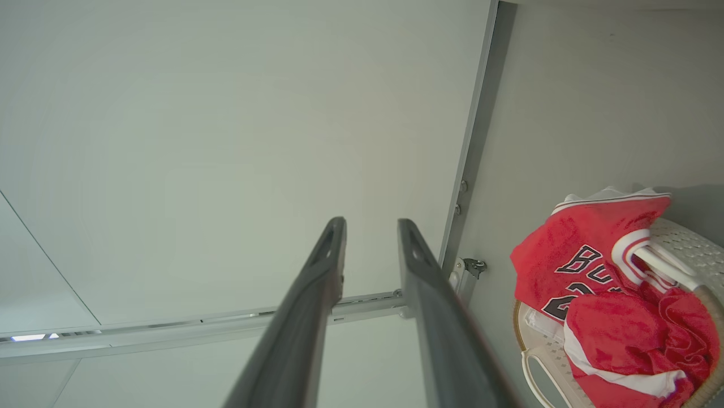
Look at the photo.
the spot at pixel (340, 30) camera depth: 0.590 m.
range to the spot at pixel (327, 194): 0.786 m.
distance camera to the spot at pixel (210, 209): 0.740 m.
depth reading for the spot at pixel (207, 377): 0.722 m.
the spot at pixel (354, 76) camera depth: 0.641 m.
